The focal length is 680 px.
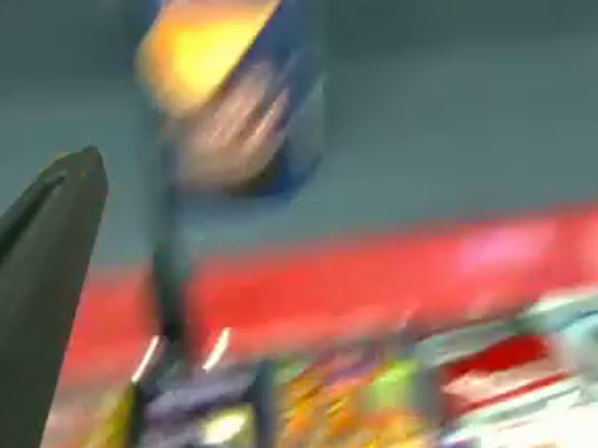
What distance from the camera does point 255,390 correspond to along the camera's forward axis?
2.173 ft

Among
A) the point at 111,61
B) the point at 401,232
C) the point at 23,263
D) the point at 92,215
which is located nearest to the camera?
the point at 23,263

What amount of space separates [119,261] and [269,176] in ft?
0.224

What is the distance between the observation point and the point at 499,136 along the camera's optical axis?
0.323 m

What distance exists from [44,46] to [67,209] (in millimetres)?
309

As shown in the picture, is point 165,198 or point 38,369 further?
point 165,198

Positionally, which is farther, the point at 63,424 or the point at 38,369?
the point at 63,424

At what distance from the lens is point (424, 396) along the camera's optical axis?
64.9 centimetres

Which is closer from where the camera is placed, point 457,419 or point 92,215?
point 92,215

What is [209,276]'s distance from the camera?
27.1 cm

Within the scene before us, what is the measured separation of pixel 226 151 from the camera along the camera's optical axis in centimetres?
26.3

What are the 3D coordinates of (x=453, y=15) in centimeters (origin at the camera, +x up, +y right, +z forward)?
(12.6, 9.3, 40.9)

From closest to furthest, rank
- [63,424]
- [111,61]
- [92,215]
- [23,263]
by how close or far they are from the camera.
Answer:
[23,263]
[92,215]
[111,61]
[63,424]

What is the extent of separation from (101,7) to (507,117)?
246 mm

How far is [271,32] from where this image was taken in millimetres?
232

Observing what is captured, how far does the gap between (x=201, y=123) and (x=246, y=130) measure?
0.056 ft

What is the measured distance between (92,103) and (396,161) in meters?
0.154

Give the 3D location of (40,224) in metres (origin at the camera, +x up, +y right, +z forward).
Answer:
(0.000, -0.038, 0.102)

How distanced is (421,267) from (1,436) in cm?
21.5

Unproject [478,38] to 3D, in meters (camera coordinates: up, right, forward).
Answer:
(0.106, 0.102, 0.387)

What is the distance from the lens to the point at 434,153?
31.4 centimetres

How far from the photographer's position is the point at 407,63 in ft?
1.208

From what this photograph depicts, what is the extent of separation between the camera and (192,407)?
0.655 m
